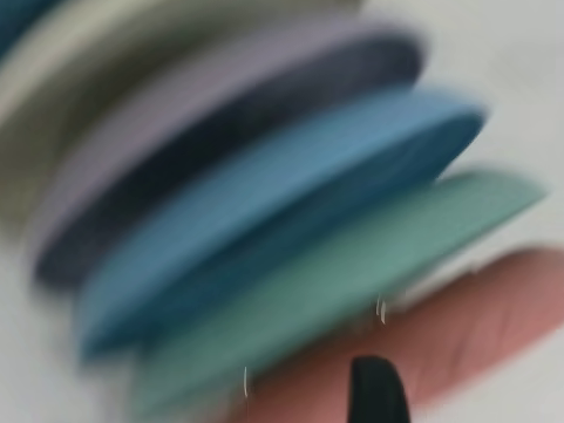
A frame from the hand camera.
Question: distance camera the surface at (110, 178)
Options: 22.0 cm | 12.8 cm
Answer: 22.0 cm

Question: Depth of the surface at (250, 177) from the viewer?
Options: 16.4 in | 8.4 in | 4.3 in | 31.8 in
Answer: 8.4 in

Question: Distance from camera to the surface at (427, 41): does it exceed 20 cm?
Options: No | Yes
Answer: Yes

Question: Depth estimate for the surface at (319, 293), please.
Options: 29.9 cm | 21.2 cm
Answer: 21.2 cm

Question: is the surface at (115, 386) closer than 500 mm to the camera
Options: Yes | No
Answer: Yes

